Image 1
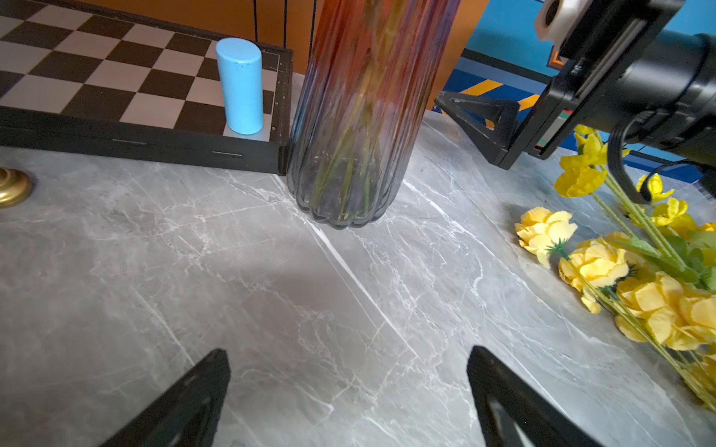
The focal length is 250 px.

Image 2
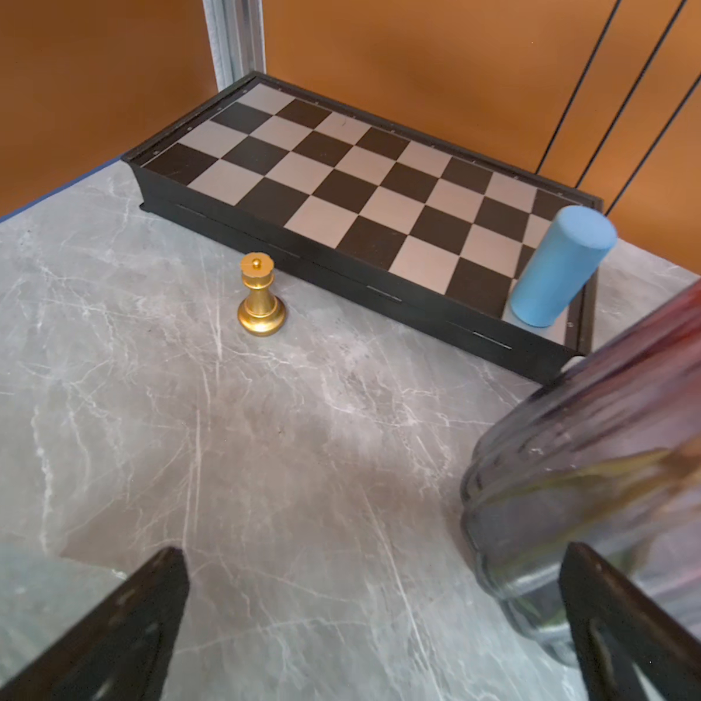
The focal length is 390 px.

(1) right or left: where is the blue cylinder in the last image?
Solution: right
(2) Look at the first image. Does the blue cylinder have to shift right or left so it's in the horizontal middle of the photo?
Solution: right
